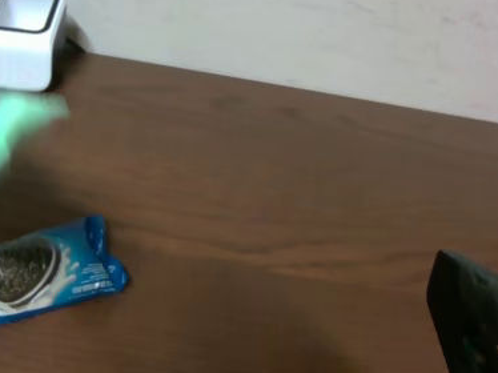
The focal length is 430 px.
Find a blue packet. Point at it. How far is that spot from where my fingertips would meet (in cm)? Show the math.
Where the fingertips would meet: pixel (204, 294), depth ≈ 9.5 cm
Blue packet: pixel (56, 269), depth ≈ 25.5 cm
Ahead = object depth − fingertip depth = 25.5 − 9.5 = 16.0 cm
Right of the fingertips ≈ -8.8 cm
Down from the fingertips ≈ 4.5 cm
Total distance = √(ahead² + right² + down²) = √(16.0² + (-8.8)² + 4.5²) = 18.8 cm
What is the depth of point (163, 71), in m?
0.594
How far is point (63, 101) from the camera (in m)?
0.483
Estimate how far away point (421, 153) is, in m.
0.505
